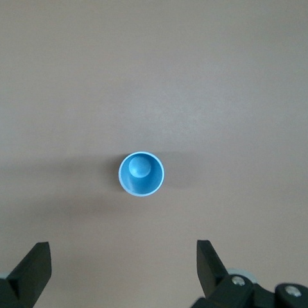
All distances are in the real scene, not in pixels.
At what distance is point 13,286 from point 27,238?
1.615 ft

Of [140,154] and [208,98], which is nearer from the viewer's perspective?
[140,154]

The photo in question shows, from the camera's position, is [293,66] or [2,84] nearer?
[2,84]

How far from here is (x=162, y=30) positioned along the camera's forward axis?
51.8 centimetres

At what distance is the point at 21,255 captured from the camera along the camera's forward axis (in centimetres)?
53.2

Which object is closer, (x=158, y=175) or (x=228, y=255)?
(x=158, y=175)

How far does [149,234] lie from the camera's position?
0.551 meters

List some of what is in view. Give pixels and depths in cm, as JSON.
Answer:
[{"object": "cup", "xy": [141, 173], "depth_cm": 53.7}]

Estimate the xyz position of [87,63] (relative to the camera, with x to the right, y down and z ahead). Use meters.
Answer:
(-0.141, -0.190, 0.511)

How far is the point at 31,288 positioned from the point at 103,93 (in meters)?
0.447

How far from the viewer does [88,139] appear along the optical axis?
0.524m

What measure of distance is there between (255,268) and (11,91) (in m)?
0.665

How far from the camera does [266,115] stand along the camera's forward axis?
0.548 meters

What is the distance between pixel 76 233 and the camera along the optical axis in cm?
53.8

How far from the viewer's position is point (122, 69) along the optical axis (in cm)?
51.8

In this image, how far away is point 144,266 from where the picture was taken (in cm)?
55.6

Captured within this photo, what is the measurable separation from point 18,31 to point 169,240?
0.551 meters

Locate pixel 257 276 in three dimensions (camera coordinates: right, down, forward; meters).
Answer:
(0.237, 0.280, 0.577)
